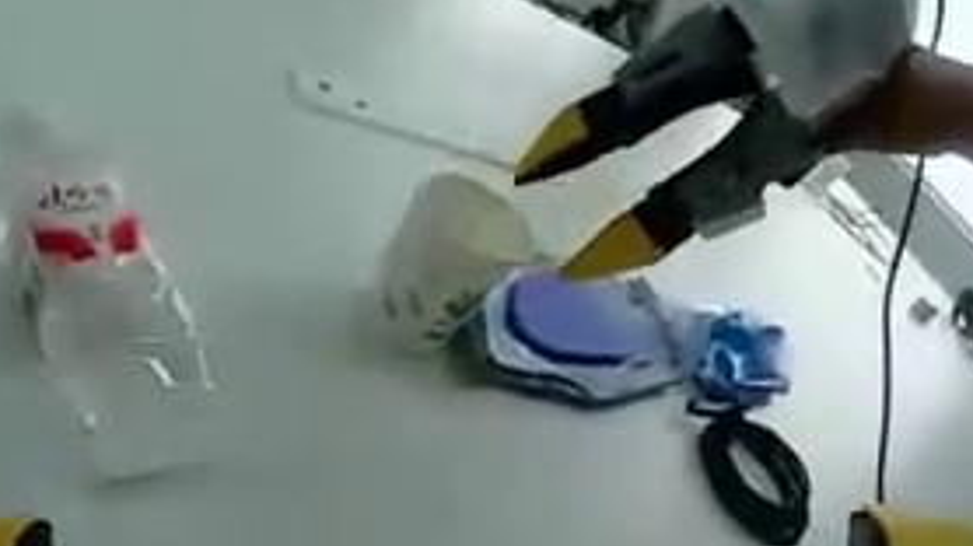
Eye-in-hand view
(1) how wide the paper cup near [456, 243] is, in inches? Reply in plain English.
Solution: The true width of the paper cup near [456, 243] is 2.3 in.
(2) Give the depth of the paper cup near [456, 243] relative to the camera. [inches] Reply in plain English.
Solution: Measured from the camera, the paper cup near [456, 243] is 13.9 in away.
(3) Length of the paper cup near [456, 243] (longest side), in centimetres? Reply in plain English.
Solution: The length of the paper cup near [456, 243] is about 8.9 cm.
